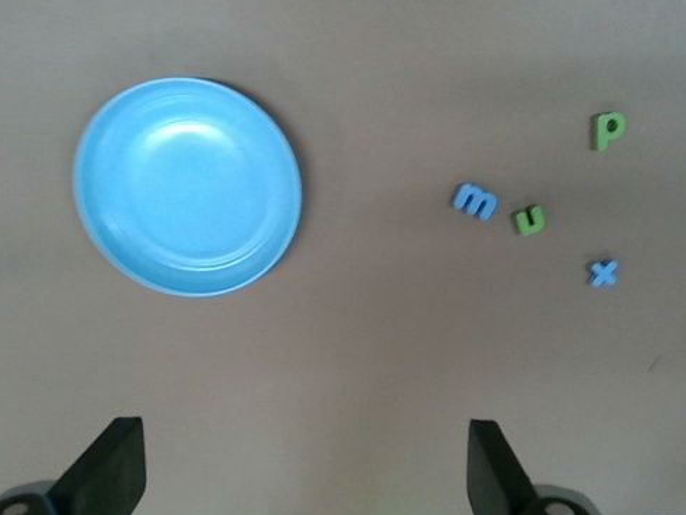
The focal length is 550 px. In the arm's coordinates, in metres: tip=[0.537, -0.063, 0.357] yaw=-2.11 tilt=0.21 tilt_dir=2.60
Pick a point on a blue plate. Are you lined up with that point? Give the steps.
Blue plate: pixel (189, 180)
Going straight down, the gripper lands at: (328, 193)
Offset right in the image ~ -0.127 m
Offset up in the image ~ 0.015 m
Image right, in the arm's axes = (cos(yaw), sin(yaw)) = (cos(-2.11), sin(-2.11)) = (-0.513, -0.858)
Image up, in the arm's axes = (-sin(yaw), cos(yaw)) = (0.858, -0.513)
Move = offset right * image right + offset up * image up = -0.127 * (-0.513, -0.858) + 0.015 * (0.858, -0.513) = (0.078, 0.101) m
Target = tip + move = (0.537, -0.063) + (0.078, 0.101) = (0.615, 0.038) m
Distance to move = sqrt(0.078**2 + 0.101**2) = 0.128 m
Lined up (within 0.02 m)? 0.128 >= 0.02, so no
